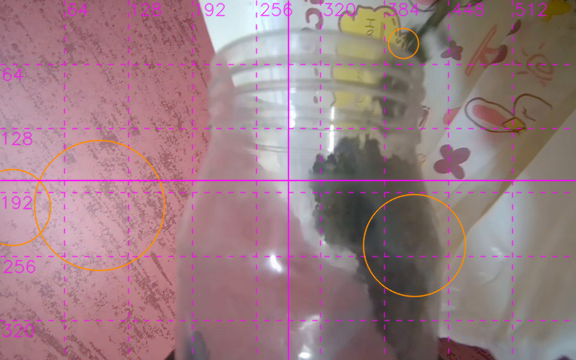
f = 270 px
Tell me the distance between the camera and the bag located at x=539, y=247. 97 mm.
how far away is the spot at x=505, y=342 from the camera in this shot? 87 mm.
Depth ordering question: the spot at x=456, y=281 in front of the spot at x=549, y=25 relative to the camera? Yep.
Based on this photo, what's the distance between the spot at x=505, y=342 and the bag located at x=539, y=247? 37 mm.
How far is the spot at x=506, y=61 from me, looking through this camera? 188 mm.
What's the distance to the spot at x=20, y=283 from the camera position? 370 mm.
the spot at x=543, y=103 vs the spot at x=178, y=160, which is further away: The spot at x=178, y=160.
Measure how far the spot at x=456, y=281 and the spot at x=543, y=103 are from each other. 154 mm.
